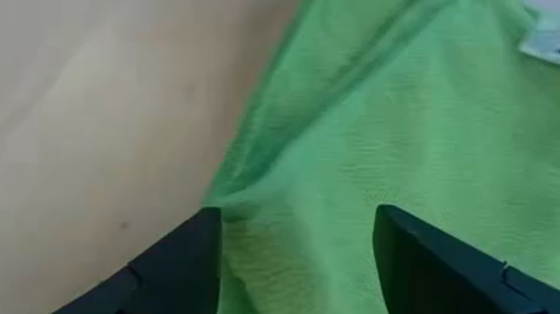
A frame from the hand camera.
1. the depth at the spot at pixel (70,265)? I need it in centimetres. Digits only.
11.4
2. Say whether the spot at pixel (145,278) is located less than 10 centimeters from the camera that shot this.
Yes.
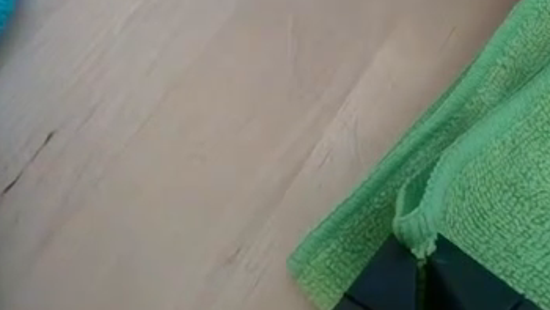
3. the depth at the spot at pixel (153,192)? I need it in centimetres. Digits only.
14.8
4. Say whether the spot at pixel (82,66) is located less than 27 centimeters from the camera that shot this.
Yes.
